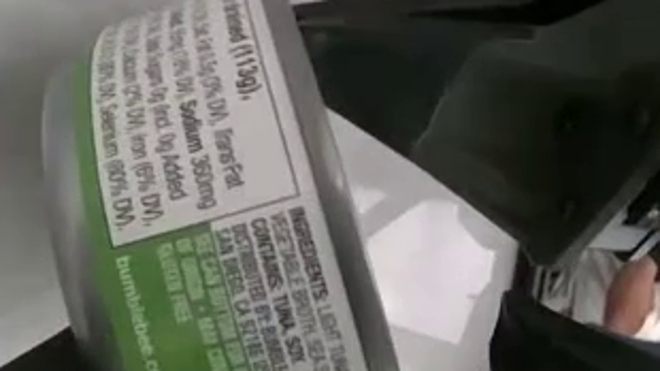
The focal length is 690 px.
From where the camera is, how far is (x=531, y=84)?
0.136 metres

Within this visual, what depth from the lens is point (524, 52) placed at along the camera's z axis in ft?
0.440

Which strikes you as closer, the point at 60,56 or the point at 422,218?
the point at 60,56

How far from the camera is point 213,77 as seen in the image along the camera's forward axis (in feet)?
0.270

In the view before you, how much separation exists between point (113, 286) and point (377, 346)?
30 millimetres

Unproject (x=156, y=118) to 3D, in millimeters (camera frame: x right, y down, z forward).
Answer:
(-20, -8, 79)

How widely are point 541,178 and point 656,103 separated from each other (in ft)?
0.085

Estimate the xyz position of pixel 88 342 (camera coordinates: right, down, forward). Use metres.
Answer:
(-0.027, 0.018, 0.075)

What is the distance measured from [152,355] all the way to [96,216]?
0.055 feet

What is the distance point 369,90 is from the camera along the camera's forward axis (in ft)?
0.457

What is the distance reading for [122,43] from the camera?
0.089 metres

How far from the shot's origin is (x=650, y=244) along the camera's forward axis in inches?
6.08

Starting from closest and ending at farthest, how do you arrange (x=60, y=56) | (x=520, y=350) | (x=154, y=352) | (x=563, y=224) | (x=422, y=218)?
(x=154, y=352), (x=520, y=350), (x=60, y=56), (x=563, y=224), (x=422, y=218)

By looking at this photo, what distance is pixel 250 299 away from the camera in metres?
0.075

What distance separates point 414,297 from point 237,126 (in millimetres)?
276

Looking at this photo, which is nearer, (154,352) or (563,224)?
(154,352)

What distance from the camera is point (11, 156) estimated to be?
0.116 m

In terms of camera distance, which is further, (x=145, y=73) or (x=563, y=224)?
(x=563, y=224)

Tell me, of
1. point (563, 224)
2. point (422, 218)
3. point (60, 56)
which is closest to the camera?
point (60, 56)

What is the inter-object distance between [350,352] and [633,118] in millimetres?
84

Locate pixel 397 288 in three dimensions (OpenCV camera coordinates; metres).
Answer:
(0.029, 0.047, 0.319)

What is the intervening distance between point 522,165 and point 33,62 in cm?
9.8

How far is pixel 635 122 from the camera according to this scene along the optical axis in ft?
0.439
